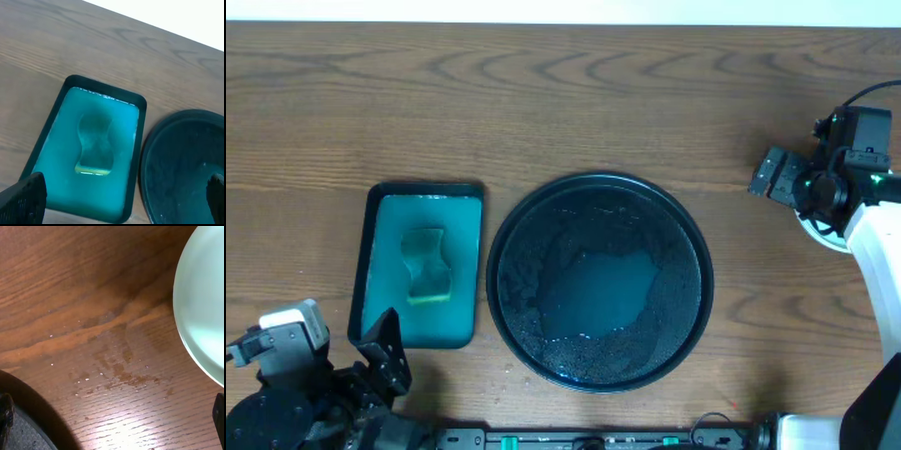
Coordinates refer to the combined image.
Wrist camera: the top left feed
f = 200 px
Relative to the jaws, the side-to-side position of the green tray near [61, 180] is 12.0 cm left.
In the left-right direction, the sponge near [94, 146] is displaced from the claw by 6.5 cm left.
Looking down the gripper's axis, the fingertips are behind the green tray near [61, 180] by 20.3 cm.
